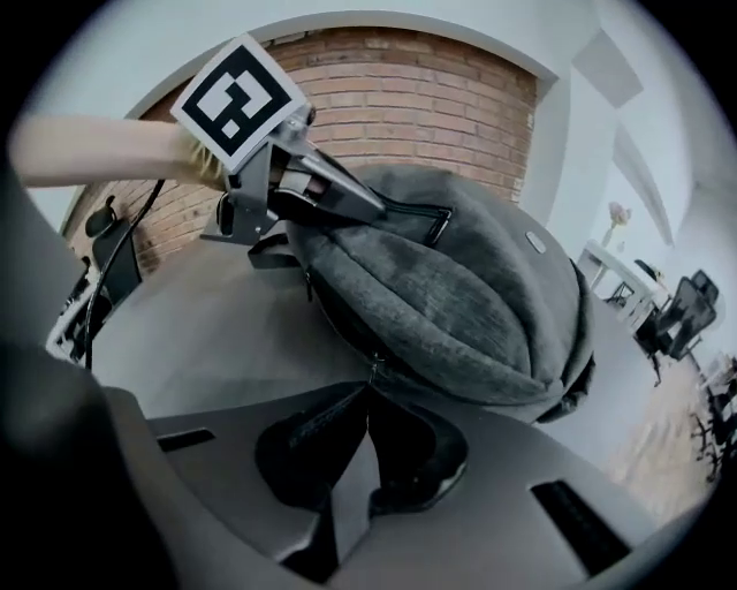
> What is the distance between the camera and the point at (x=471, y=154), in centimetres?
50.2 centimetres.
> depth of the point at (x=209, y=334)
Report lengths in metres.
0.169 metres.
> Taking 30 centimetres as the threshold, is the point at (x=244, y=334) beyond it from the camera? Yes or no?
No.
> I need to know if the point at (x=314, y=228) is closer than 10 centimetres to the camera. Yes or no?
No.
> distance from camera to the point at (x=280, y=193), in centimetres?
12.1 centimetres.
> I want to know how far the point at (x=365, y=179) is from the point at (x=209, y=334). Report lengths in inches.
11.0 inches.
